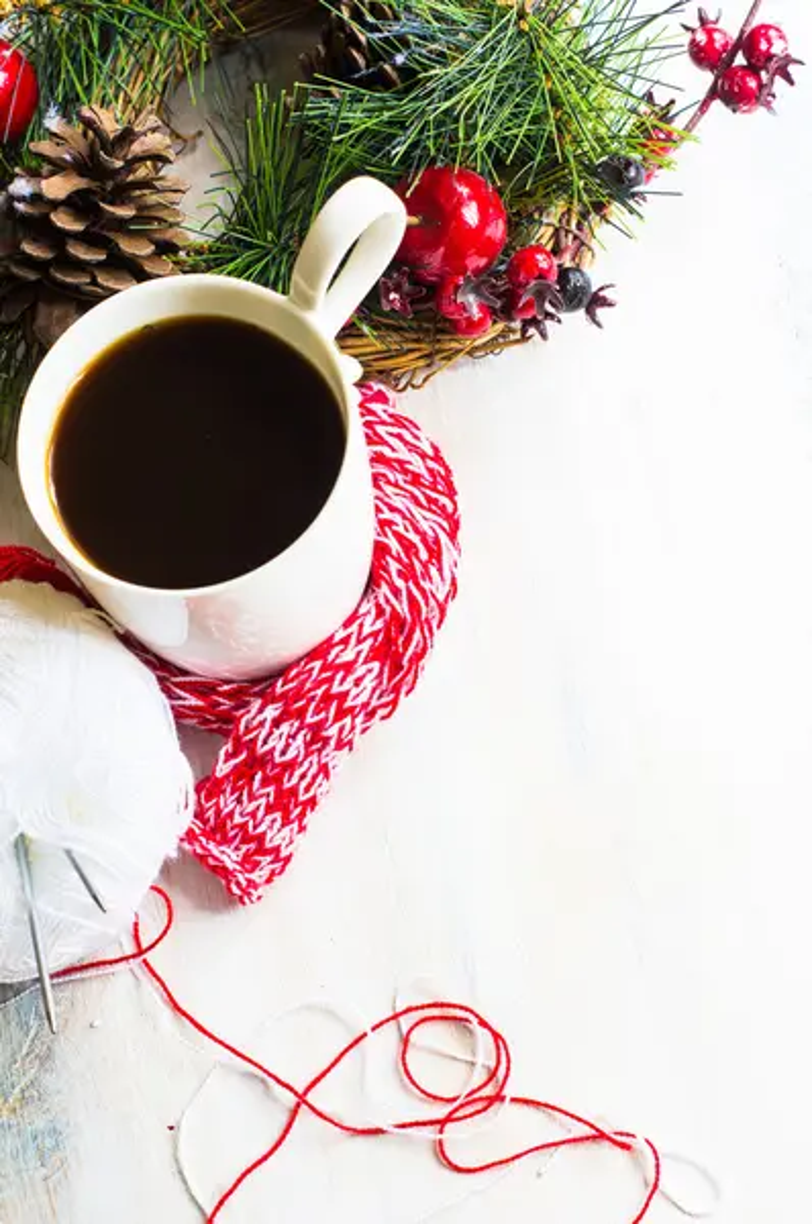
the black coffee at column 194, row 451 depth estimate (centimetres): 54.9
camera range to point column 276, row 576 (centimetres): 53.2
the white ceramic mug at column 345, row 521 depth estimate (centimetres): 53.9
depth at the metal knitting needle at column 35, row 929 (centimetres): 55.2
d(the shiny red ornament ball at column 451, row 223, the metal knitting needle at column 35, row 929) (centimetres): 21.2
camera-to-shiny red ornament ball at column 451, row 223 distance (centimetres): 57.7
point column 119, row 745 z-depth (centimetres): 55.6
